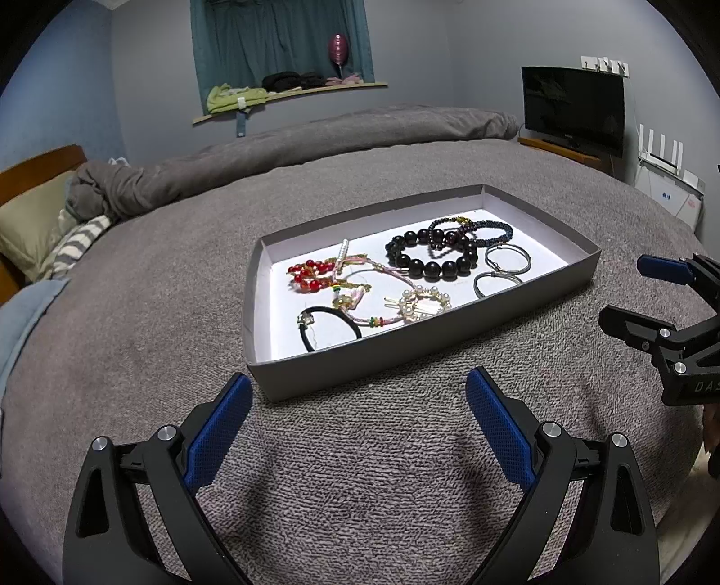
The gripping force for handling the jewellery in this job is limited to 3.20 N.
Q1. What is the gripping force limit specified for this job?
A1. 3.20 N

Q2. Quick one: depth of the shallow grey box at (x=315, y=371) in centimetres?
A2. 14.8 centimetres

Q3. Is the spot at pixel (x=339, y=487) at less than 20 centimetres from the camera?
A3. yes

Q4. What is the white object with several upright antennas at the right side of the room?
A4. It appears to be a wireless router.

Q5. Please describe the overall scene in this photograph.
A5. The photograph shows a bedroom in which a large bed with a grey textured cover fills most of the view. An open, shallow container holding bracelets and other jewellery rests on the bed, with gripper jaws in the foreground. A curtained window, a black screen and a white device with antennas are visible in the background.

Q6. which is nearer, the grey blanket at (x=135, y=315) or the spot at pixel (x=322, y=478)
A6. the spot at pixel (x=322, y=478)

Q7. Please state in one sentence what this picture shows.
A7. The picture shows an assortment of bracelets and similar accessories in an open tray on a bed, viewed from a gripper-mounted camera.

